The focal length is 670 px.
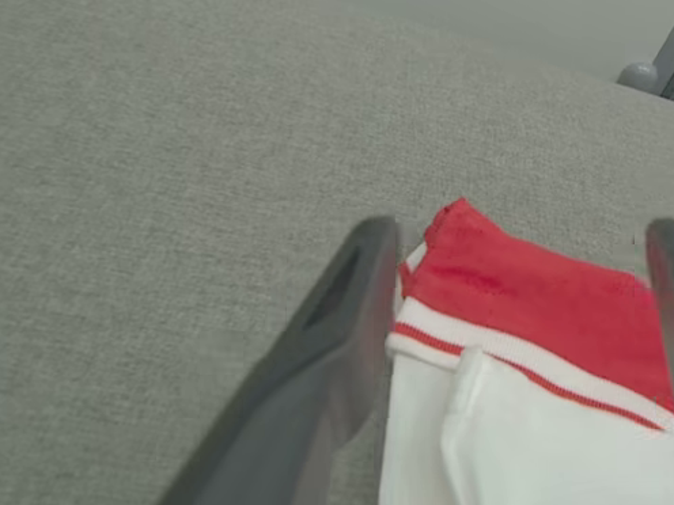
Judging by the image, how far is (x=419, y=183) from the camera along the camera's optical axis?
0.273 m

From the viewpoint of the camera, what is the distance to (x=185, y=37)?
0.322 meters

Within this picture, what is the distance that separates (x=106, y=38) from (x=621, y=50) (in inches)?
20.54

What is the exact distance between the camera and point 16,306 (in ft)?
0.711

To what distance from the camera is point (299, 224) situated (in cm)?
25.0

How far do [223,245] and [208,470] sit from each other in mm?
169

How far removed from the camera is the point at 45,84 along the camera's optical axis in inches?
11.10

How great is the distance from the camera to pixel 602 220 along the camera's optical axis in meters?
0.273

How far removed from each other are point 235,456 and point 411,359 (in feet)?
0.448

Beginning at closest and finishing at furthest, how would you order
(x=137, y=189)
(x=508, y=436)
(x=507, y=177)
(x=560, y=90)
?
(x=508, y=436)
(x=137, y=189)
(x=507, y=177)
(x=560, y=90)

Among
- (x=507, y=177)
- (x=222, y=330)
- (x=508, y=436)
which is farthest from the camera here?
(x=507, y=177)

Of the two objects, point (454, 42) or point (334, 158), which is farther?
point (454, 42)

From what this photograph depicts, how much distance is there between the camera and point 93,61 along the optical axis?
296mm

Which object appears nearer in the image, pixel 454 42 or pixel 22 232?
pixel 22 232

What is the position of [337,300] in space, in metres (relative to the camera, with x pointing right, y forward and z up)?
(0.000, 0.091, -0.006)

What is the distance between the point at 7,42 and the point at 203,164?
0.100 meters

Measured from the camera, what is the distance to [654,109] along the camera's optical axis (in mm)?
363

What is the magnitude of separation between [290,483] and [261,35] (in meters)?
0.295

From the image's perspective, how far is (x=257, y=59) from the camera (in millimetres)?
320

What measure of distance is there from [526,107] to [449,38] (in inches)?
2.83

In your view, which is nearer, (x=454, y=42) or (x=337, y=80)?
(x=337, y=80)

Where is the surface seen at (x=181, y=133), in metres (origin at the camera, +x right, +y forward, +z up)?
(-0.056, 0.273, 0.045)

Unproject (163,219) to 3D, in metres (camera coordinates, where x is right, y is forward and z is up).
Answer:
(-0.054, 0.244, 0.012)
